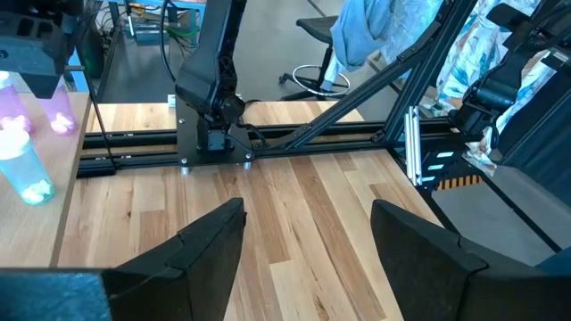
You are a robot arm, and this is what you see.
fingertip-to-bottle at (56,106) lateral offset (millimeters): 245 left
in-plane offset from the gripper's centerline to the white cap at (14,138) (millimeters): 210 left, then 1 up
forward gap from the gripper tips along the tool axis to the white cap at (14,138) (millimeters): 105
